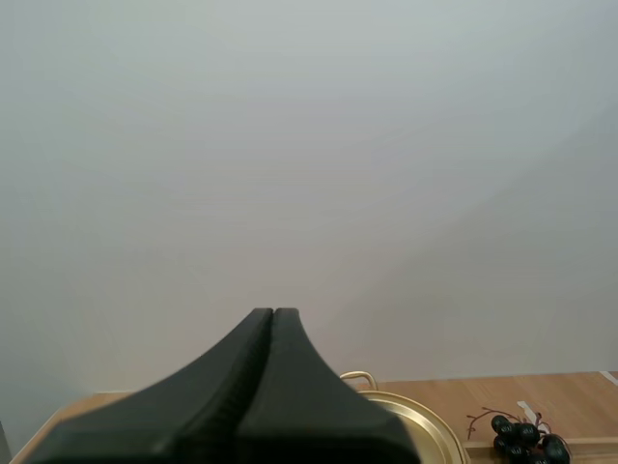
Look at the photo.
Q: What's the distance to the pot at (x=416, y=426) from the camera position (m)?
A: ~0.399 metres.
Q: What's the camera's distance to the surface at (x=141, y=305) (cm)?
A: ~53.3 centimetres.
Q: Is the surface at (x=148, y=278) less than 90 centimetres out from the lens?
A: Yep.
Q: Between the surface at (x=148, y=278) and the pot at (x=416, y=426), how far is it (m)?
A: ~0.390 metres.
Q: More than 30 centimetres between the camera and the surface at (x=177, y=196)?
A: Yep.
